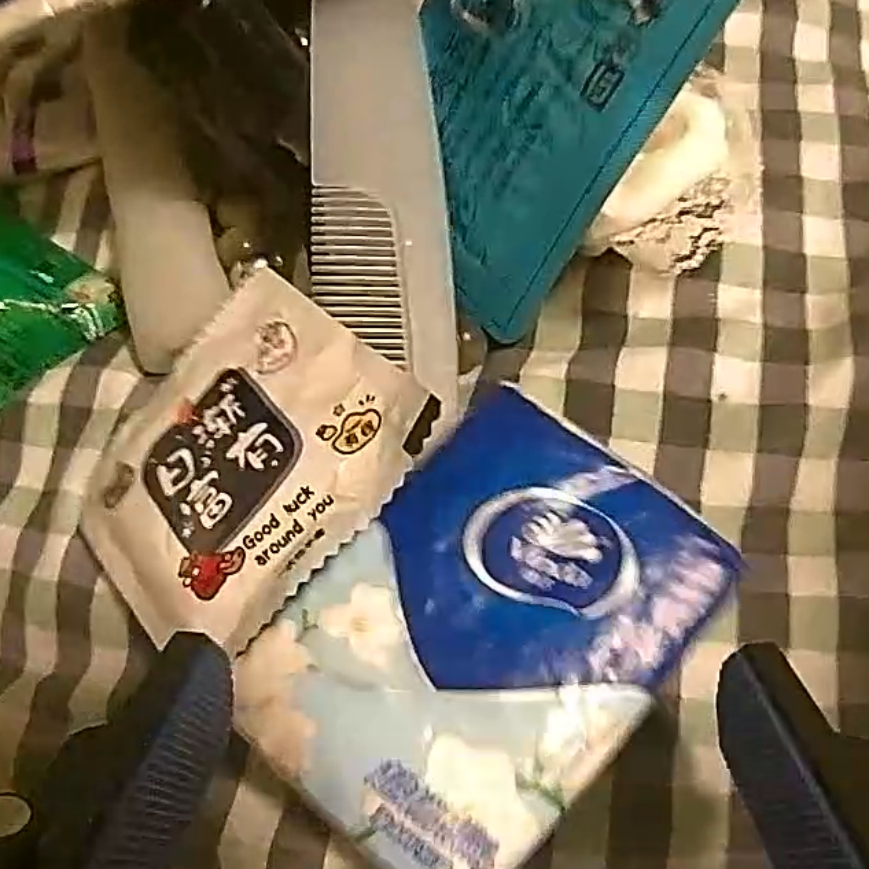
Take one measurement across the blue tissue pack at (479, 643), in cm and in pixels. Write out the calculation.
Real size ~ 4.8 cm
Edge pixels: (357, 537), (612, 758)
Size in the image = sqrt((612 - 357)**2 + (758 - 537)**2) = 337 px
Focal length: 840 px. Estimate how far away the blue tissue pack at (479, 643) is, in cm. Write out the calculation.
Depth = focal length * real size / size in the image = 840 * 4.8 / 337 = 12.0 cm
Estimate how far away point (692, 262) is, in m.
0.157
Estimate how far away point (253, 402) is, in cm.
13.1
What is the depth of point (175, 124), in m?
0.171
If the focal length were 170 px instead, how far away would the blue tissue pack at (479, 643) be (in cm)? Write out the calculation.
Depth = focal length * real size / size in the image = 170 * 4.8 / 337 = 2.4 cm
